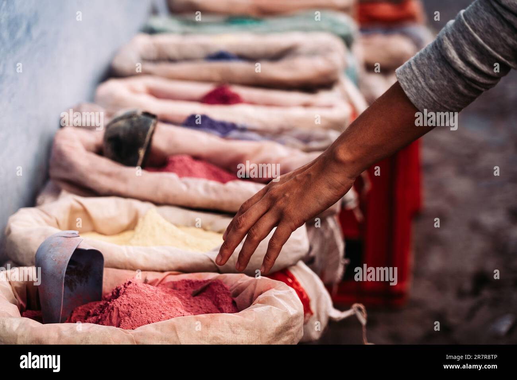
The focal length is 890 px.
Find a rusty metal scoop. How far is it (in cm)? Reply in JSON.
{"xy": [67, 275], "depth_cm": 96.4}
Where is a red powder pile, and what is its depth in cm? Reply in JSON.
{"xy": [155, 303], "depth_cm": 92.1}
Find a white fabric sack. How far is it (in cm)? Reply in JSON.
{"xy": [161, 185], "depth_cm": 115.4}
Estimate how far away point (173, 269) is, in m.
1.02
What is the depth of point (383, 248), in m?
1.71
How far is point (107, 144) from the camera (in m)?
1.20
